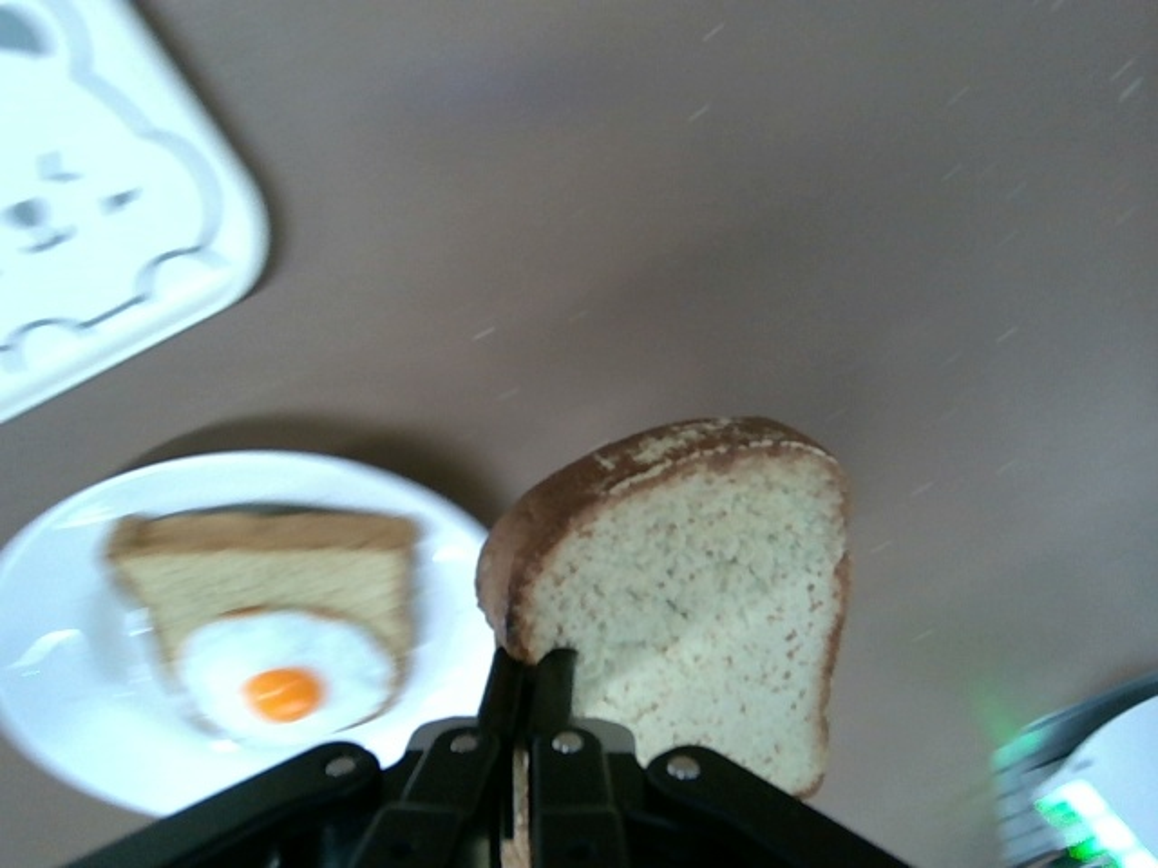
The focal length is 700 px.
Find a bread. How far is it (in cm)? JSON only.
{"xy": [681, 556], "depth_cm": 16.1}
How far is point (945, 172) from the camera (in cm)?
29.2
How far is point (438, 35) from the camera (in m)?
0.23
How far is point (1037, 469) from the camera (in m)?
0.39
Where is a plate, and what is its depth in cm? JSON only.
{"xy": [85, 709], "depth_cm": 30.8}
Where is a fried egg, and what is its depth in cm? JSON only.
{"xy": [279, 677], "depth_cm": 31.0}
